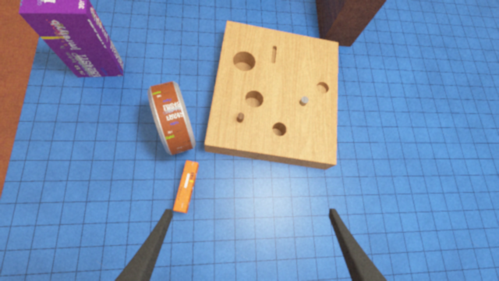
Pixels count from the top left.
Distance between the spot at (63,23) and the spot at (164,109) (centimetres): 13.4
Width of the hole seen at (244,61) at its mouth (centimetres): 3.2
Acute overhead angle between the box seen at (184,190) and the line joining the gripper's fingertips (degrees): 80
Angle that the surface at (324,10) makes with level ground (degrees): 90
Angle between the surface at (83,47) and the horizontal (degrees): 90
